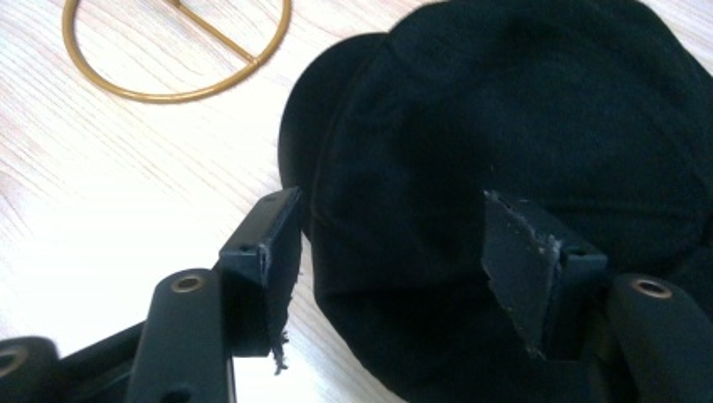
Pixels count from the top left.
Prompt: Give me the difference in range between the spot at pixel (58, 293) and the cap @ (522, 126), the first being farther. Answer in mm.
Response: 46

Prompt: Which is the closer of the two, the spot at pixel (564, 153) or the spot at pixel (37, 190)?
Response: spot at pixel (564, 153)

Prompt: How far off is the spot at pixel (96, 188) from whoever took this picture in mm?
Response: 222

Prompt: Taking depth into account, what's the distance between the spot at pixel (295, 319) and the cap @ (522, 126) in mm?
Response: 150

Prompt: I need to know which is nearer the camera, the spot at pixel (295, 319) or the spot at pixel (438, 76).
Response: spot at pixel (438, 76)

